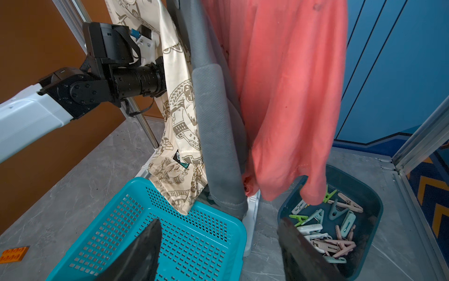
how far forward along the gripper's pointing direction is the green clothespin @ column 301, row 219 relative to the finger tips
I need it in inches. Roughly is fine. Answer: Approximately 9 inches.
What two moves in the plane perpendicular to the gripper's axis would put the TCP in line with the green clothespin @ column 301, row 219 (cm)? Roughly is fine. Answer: Move 22 centimeters to the right and 28 centimeters down.
